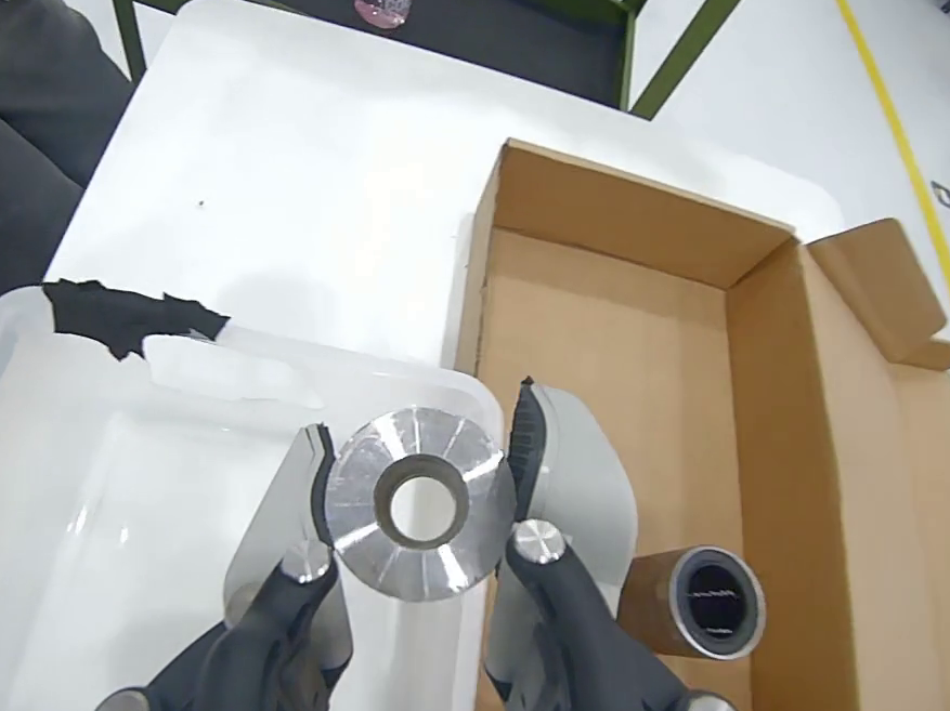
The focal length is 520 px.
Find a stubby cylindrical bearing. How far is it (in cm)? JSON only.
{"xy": [698, 602], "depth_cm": 25.6}
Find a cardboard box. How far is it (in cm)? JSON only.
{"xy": [769, 391], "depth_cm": 33.6}
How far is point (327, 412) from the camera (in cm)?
25.7
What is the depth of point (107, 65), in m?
0.47
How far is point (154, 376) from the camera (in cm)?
24.1
